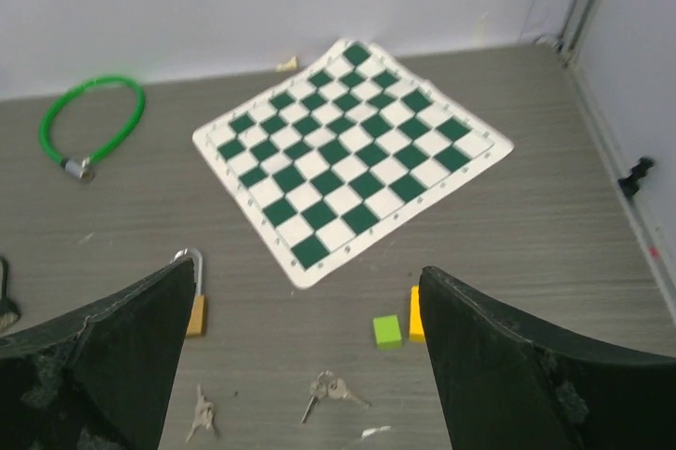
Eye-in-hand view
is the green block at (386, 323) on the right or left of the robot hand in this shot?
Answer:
right
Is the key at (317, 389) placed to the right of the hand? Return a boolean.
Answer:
true
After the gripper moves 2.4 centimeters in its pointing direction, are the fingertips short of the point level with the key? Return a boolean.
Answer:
true
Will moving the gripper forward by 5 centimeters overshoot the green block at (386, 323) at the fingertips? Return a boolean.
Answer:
false
